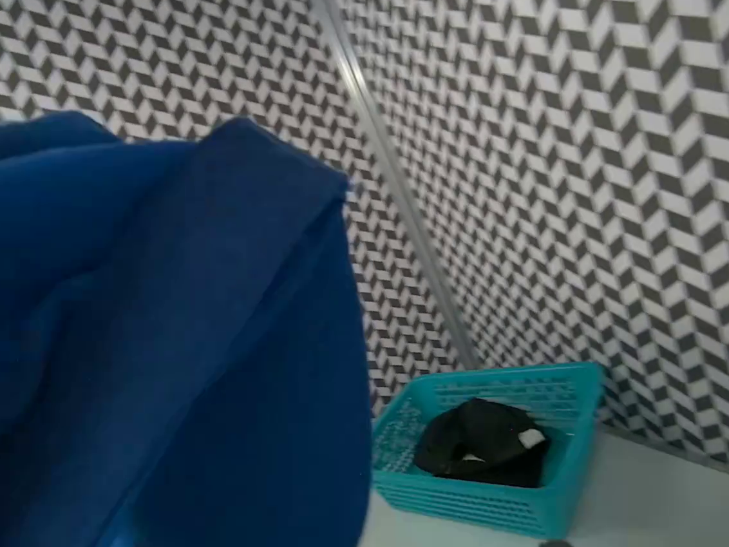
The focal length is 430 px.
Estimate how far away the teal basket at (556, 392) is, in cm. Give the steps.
True size ~ 23.2 cm
Edge pixels: (467, 522), (496, 369)
Apparent size = sqrt((496 - 467)**2 + (522 - 369)**2) = 156 px
Depth = focal length * true size / apparent size = 430 * 23.2 / 156 = 63.9 cm
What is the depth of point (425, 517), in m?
0.648
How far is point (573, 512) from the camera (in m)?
0.533
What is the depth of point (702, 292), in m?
0.434
